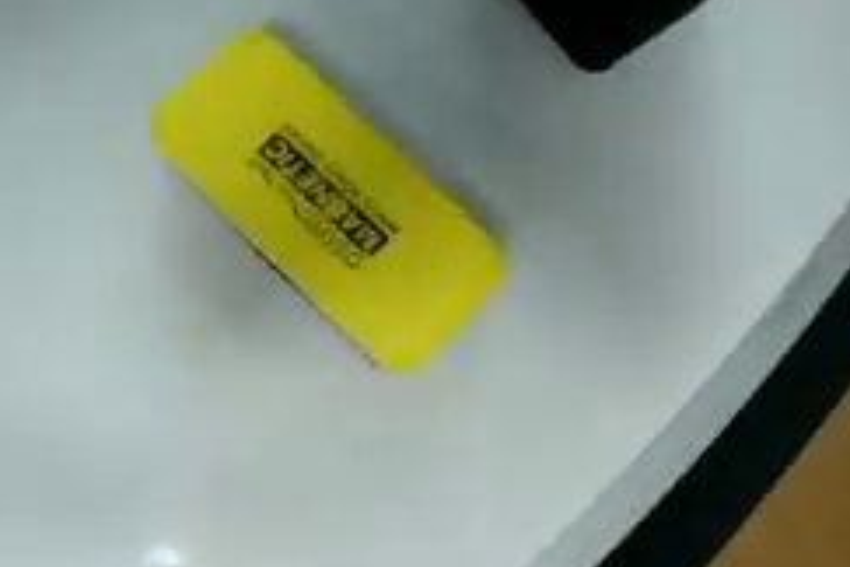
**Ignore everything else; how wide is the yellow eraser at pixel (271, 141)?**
Approx. 4.9 cm.

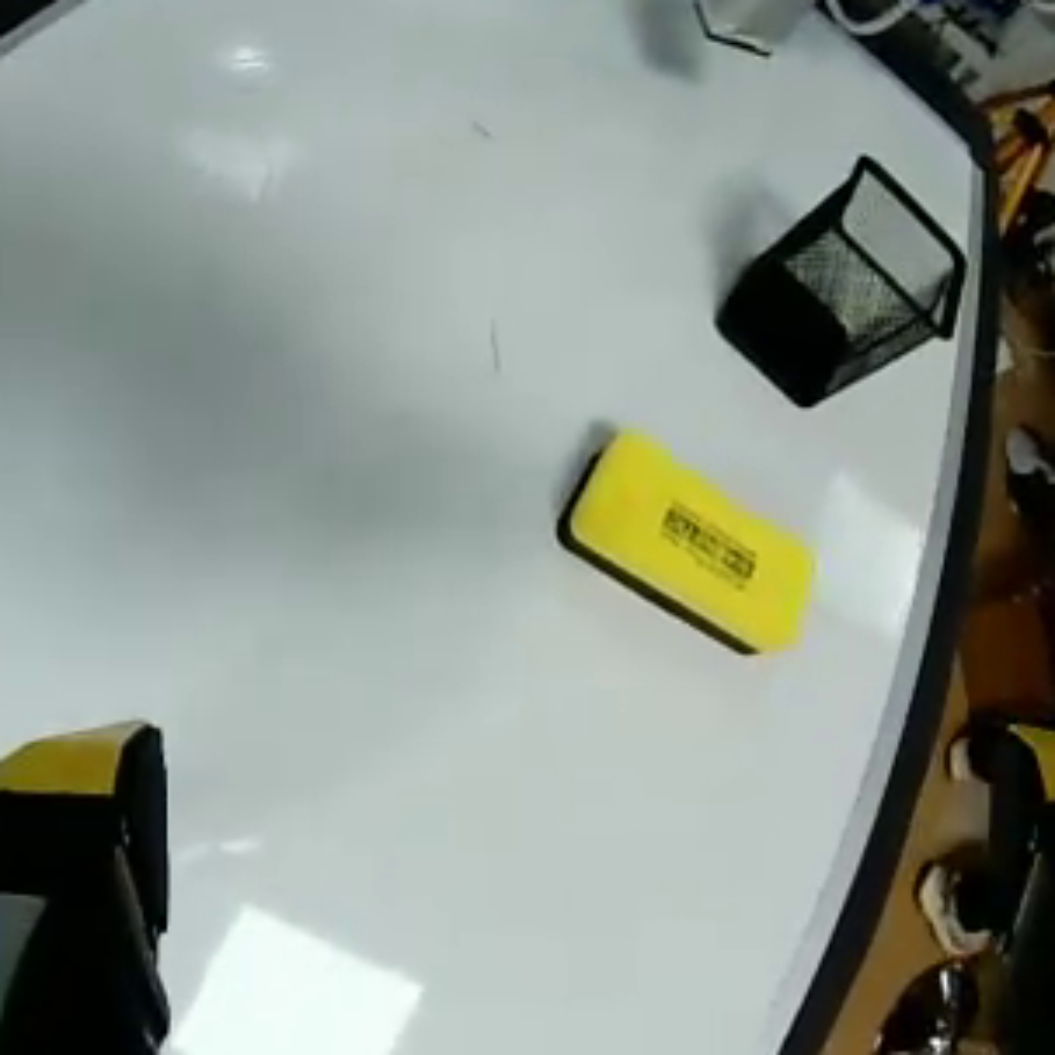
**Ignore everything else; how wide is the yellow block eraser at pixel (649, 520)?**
Approx. 5.1 cm.

